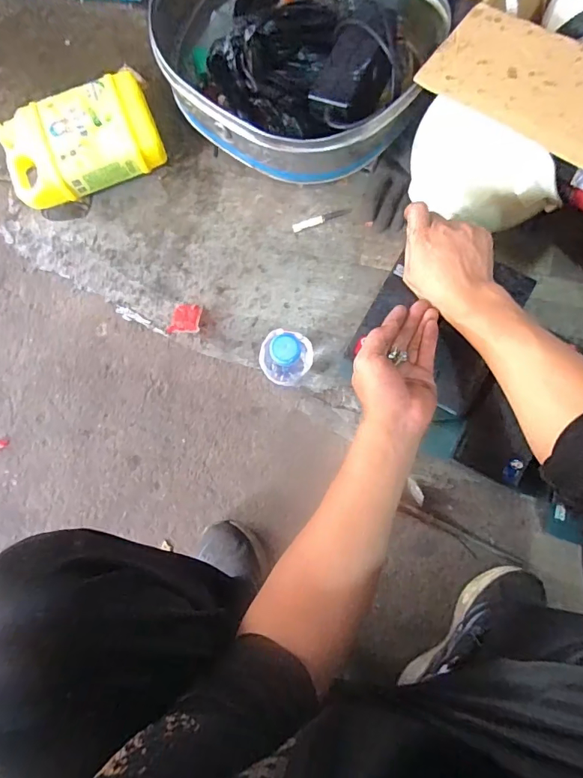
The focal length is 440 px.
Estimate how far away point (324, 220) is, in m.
0.688
